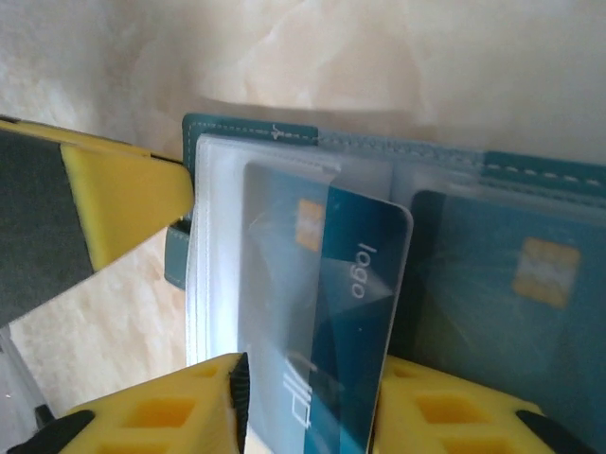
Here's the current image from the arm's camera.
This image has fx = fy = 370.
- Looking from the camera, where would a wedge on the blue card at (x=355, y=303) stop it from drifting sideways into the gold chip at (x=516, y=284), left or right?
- right
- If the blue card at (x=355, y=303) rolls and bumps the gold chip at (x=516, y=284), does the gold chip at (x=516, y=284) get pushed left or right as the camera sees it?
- right
